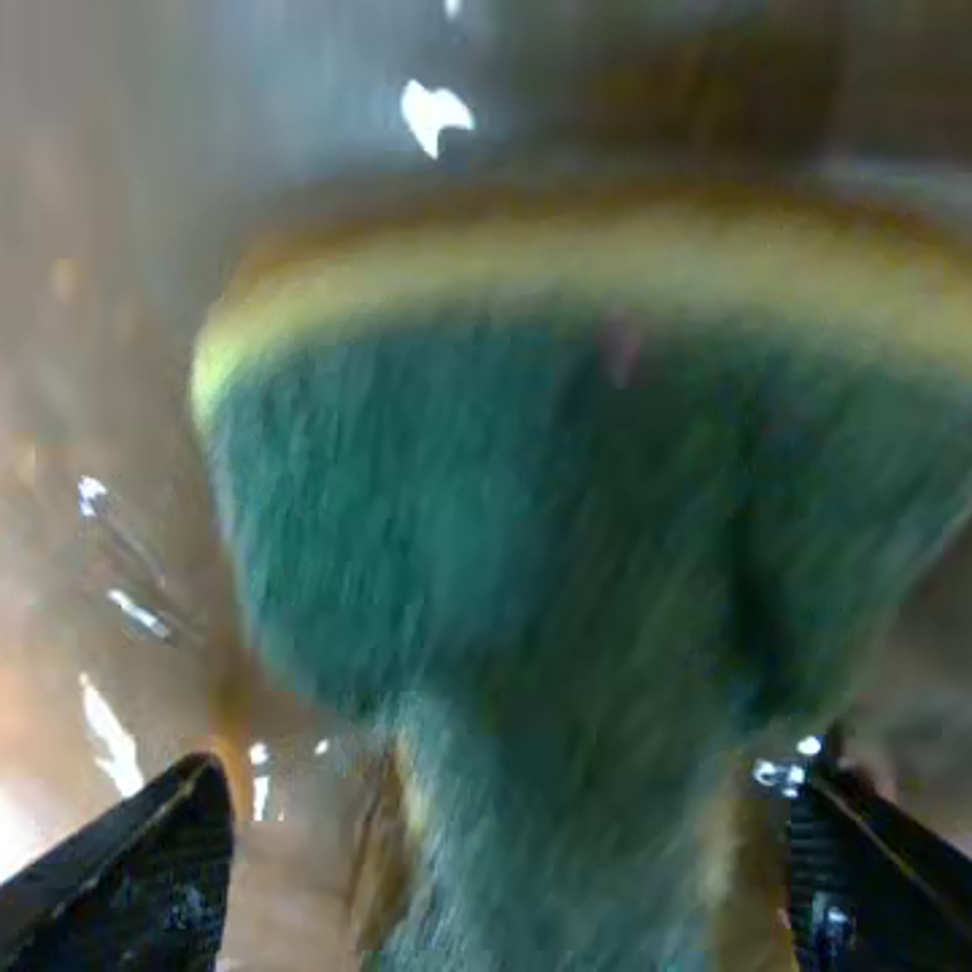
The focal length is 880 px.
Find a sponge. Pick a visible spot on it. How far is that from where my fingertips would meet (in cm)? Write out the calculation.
Where the fingertips would meet: pixel (500, 804), depth: about 9.5 cm
Sponge: pixel (592, 460), depth: about 7.4 cm
Forward = object depth - fingertip depth = 7.4 - 9.5 = -2.1 cm
Right of the fingertips: about 0.8 cm
Down from the fingertips: about -3.7 cm
Straight-line distance = sqrt(forward^2 + right^2 + down^2) = sqrt((-2.1)^2 + 0.8^2 + (-3.7)^2) = 4.3 cm
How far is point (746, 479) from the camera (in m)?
0.074
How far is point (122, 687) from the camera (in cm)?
10.1
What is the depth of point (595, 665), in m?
0.082
